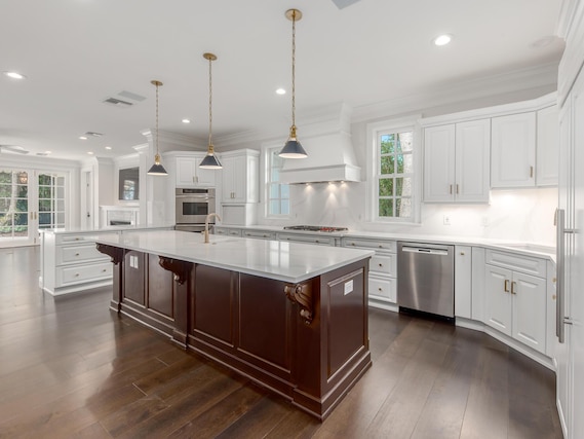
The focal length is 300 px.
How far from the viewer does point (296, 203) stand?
550 cm

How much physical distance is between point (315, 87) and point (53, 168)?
388 inches

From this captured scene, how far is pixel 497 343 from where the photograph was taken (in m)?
2.94

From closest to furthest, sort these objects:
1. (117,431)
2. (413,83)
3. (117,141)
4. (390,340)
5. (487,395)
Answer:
(117,431) < (487,395) < (390,340) < (413,83) < (117,141)

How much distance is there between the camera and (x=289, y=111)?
15.8 feet

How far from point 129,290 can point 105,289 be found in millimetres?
1559

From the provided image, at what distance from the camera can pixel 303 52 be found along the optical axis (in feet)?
9.74

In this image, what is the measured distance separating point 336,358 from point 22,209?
11.1m

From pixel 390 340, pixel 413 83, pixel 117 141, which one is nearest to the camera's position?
pixel 390 340

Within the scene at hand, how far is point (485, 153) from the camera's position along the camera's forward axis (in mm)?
3340

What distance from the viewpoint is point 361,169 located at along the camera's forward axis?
4669 millimetres

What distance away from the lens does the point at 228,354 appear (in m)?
2.50

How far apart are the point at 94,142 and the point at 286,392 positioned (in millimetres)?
7629

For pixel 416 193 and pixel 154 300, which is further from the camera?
pixel 416 193

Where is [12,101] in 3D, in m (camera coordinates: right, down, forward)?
(-4.06, -1.72, 4.40)

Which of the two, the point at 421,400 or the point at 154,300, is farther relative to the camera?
the point at 154,300

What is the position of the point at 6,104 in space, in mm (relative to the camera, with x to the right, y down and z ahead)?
(-4268, -1722, 4530)

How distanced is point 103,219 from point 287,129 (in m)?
7.52

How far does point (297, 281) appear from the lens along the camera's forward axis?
1664 millimetres

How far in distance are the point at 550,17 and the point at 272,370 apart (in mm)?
3564

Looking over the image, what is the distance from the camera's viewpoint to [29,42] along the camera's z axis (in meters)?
2.82

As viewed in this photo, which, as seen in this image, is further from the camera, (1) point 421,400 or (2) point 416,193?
(2) point 416,193

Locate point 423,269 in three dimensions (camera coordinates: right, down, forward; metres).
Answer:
(1.56, 0.60, 3.52)
